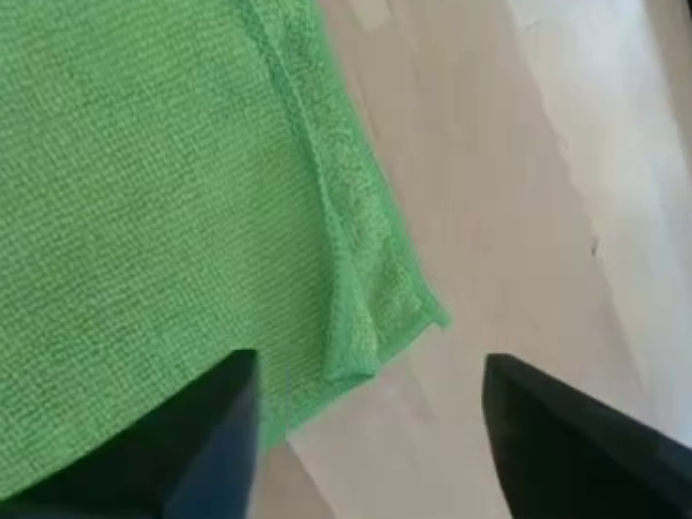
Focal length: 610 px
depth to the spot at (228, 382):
9 centimetres
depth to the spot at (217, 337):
16 centimetres
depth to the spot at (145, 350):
15 centimetres
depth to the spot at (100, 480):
6 centimetres
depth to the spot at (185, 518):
7 centimetres
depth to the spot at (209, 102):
15 centimetres
